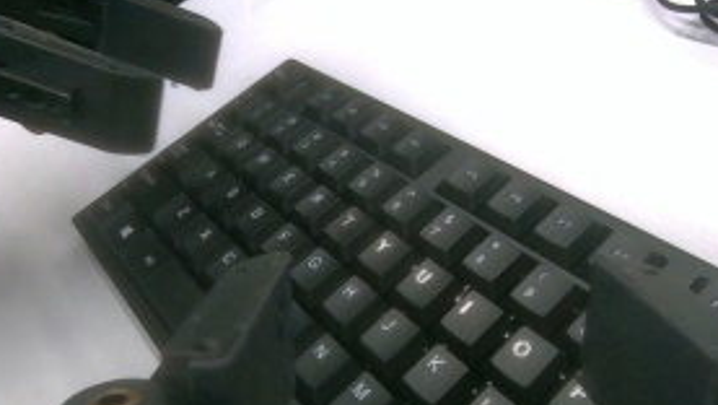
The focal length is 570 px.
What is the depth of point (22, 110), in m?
0.15
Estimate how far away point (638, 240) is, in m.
0.16
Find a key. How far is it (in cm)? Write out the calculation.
Pixel: (449, 320)
Opposite edges: (452, 334), (485, 301)
Size in pixels = sqrt((485 - 452)**2 + (334 - 301)**2) = 47 px
Actual size ~ 1.3 cm
Depth = focal length * actual size / size in pixels = 570 * 1.3 / 47 = 15.8 cm
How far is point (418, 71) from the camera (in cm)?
27.9
